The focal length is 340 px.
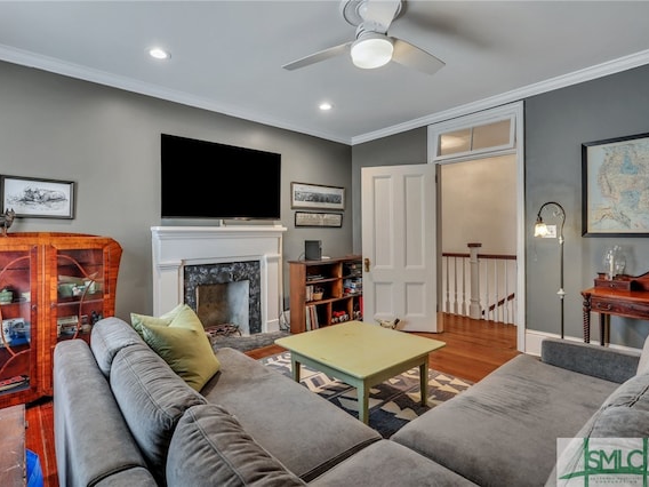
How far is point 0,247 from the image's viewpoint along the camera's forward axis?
2211 mm

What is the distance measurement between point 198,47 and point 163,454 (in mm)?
2660

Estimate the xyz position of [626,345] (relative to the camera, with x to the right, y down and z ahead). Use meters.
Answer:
(2.56, 0.87, 3.03)

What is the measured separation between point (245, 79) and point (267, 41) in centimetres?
67

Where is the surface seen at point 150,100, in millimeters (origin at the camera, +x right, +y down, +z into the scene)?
(-1679, -1380, 3209)

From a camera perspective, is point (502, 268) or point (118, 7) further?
point (502, 268)

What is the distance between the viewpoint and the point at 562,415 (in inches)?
59.5

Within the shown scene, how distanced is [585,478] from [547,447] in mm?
625

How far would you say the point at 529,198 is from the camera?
352cm

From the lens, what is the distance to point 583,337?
3225 mm

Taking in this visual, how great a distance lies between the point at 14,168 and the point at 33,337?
4.25 ft

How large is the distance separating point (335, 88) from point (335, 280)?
2299mm

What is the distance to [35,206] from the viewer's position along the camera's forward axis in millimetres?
2588

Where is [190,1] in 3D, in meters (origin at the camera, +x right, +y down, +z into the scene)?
(-0.81, -1.46, 2.03)

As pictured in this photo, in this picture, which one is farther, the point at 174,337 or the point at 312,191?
the point at 312,191

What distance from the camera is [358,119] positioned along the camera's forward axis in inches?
169

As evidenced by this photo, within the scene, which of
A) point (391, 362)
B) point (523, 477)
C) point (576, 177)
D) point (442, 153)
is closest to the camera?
point (523, 477)

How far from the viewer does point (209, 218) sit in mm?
3612

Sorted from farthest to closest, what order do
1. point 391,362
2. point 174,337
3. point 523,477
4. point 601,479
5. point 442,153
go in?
point 442,153
point 391,362
point 174,337
point 523,477
point 601,479

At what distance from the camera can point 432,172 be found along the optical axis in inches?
164

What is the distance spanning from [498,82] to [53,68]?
3.89 m

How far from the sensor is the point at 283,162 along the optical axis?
4.33 metres

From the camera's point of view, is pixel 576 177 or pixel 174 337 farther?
pixel 576 177
